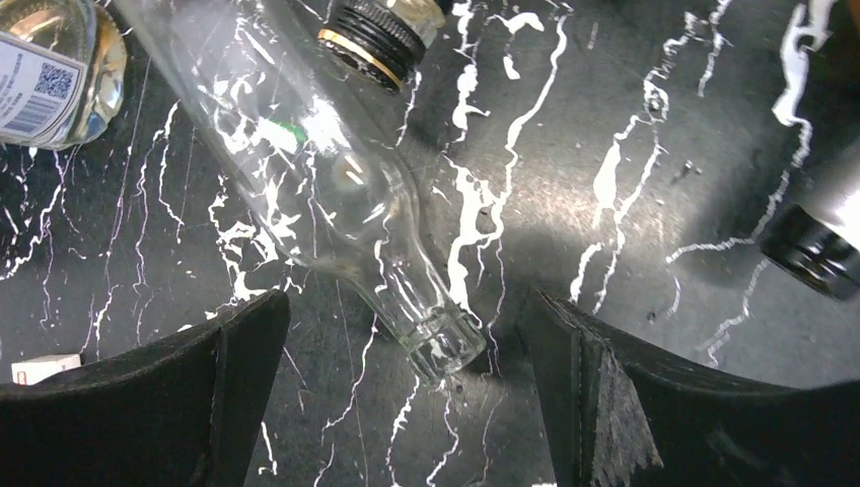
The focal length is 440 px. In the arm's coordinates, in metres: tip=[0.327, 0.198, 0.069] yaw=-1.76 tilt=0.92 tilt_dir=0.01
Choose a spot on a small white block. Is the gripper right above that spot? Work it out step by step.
Small white block: pixel (30, 370)
Where the gripper would land: (442, 288)
Error right in the picture ≈ -0.227 m
Error up in the picture ≈ -0.047 m
Picture right, in the arm's axes = (cos(yaw), sin(yaw)) = (cos(-1.76), sin(-1.76)) = (-0.188, -0.982)
Picture up, in the arm's axes = (-sin(yaw), cos(yaw)) = (0.982, -0.188)
Move = error right × picture right + error up × picture up = -0.227 × (-0.188, -0.982) + (-0.047) × (0.982, -0.188) = (-0.003, 0.232) m
Target = tip + move = (0.327, 0.198) + (-0.003, 0.232) = (0.324, 0.430) m
Length of the move = √((-0.003)² + 0.232²) = 0.232 m
Lined up (within 0.02 m)? 0.232 ≥ 0.02, so no
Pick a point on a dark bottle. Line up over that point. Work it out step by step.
Dark bottle: pixel (377, 32)
Where the gripper would land: (442, 288)
Error right in the picture ≈ 0.002 m
Error up in the picture ≈ 0.076 m
Picture right, in the arm's axes = (cos(yaw), sin(yaw)) = (cos(-1.76), sin(-1.76)) = (-0.188, -0.982)
Picture up, in the arm's axes = (-sin(yaw), cos(yaw)) = (0.982, -0.188)
Move = error right × picture right + error up × picture up = 0.002 × (-0.188, -0.982) + 0.076 × (0.982, -0.188) = (0.074, -0.016) m
Target = tip + move = (0.327, 0.198) + (0.074, -0.016) = (0.401, 0.182) m
Length of the move = √(0.074² + (-0.016)²) = 0.076 m
Lined up already (within 0.02 m)? 0.076 ≥ 0.02, so no
